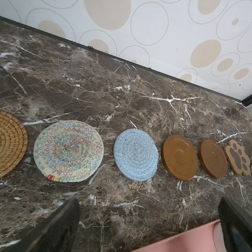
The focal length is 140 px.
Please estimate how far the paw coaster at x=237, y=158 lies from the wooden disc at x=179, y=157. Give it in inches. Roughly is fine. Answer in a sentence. The distance separating the paw coaster at x=237, y=158 and the wooden disc at x=179, y=157 is roughly 10 inches.
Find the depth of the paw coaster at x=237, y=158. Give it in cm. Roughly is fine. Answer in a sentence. In camera coordinates, the paw coaster at x=237, y=158 has a depth of 42 centimetres.
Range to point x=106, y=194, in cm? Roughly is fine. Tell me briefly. The range from the camera to point x=106, y=194 is 26 centimetres.
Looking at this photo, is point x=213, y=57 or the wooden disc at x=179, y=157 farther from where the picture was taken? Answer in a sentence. In this photo, of point x=213, y=57 and the wooden disc at x=179, y=157, the more distant one is point x=213, y=57.
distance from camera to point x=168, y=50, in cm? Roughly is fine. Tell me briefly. The depth of point x=168, y=50 is 44 centimetres.
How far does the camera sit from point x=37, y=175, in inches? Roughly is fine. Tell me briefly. The distance from the camera to point x=37, y=175 is 9 inches.
